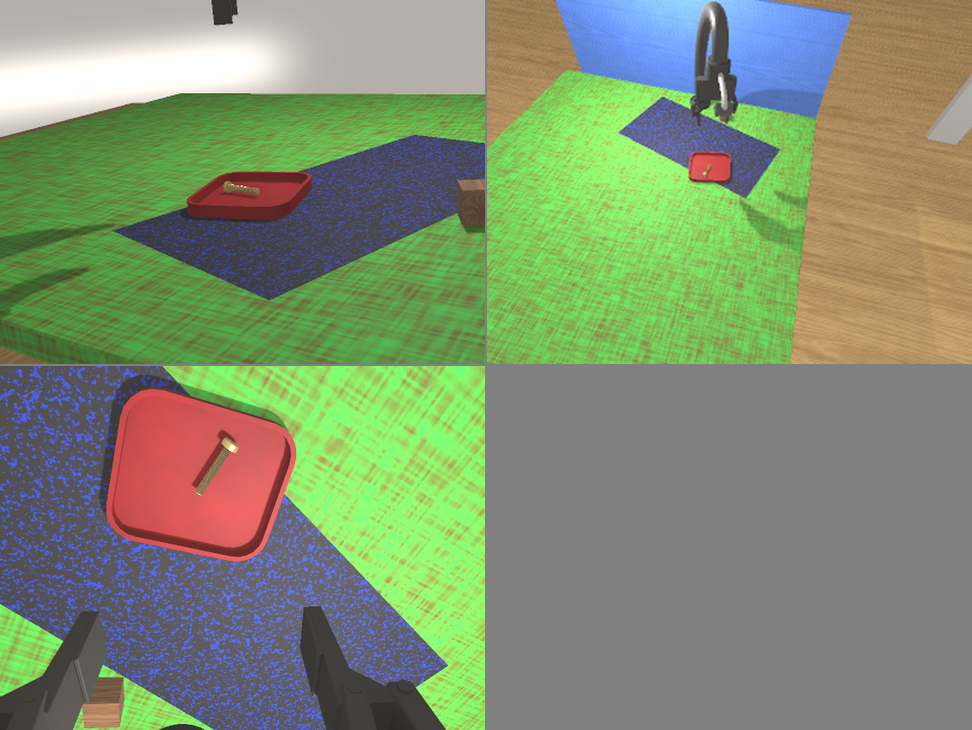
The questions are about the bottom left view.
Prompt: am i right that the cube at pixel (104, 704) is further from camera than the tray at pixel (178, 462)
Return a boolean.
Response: true

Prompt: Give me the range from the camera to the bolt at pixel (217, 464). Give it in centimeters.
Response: I'd estimate 35.0 cm.

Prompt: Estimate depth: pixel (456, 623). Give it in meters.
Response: Roughly 0.494 m from the viewpoint.

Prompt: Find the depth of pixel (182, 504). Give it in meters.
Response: 0.373 m, roughly.

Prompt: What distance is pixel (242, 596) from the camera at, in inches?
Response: I'd say 17.1 in.

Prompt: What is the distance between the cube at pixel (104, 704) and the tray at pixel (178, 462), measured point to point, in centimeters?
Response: Somewhere around 27.5 cm.

